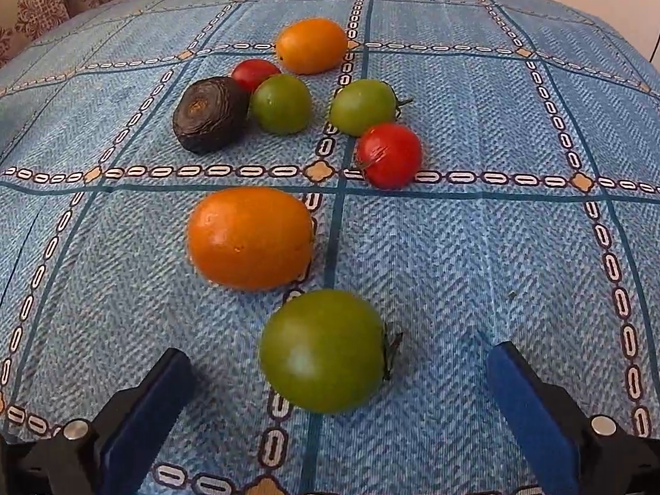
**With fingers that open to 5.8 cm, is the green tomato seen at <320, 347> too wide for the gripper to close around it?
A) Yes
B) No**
B

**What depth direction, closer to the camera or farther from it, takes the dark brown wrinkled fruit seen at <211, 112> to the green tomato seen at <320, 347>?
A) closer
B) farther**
A

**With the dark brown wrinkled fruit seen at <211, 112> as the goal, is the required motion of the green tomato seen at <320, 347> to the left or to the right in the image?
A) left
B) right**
A

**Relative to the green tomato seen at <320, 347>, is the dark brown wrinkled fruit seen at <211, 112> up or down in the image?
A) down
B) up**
B

